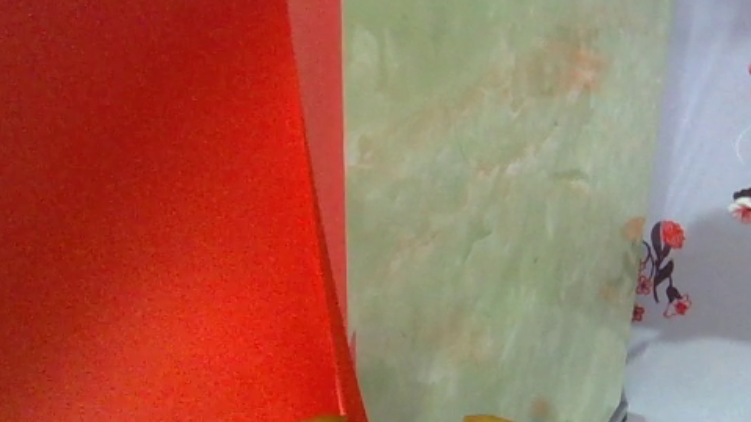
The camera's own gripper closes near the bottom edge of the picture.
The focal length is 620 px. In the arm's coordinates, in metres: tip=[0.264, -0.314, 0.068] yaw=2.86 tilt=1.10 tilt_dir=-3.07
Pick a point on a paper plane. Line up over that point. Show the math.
Paper plane: pixel (99, 231)
Going straight down, the gripper lands at: (177, 340)
Gap right in the picture ≈ -0.014 m
Gap up in the picture ≈ 0.024 m
Picture right, in the arm's axes = (cos(yaw), sin(yaw)) = (cos(2.86), sin(2.86)) = (-0.961, 0.278)
Picture up, in the arm's axes = (-sin(yaw), cos(yaw)) = (-0.278, -0.961)
Move = gap right * picture right + gap up * picture up = -0.014 * (-0.961, 0.278) + 0.024 * (-0.278, -0.961) = (0.007, -0.027) m
Target = tip + move = (0.264, -0.314) + (0.007, -0.027) = (0.271, -0.341) m
Distance to move = sqrt(0.007^2 + (-0.027)^2) = 0.028 m
Already lined up (within 0.02 m)? 0.028 >= 0.02, so no
